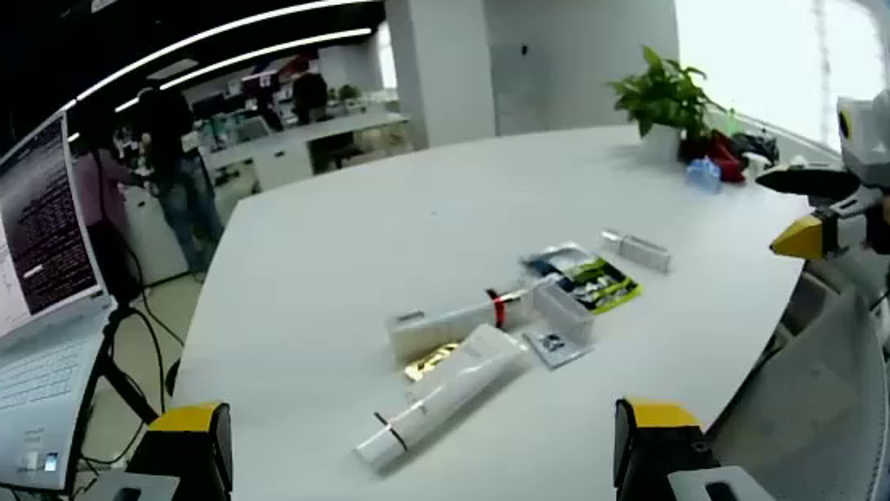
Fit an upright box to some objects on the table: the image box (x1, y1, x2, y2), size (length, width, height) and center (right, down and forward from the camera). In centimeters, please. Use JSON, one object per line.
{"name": "white tube", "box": [355, 323, 525, 471], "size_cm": [17.9, 4.5, 2.8], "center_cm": [0.2, 13.3, 28.4]}

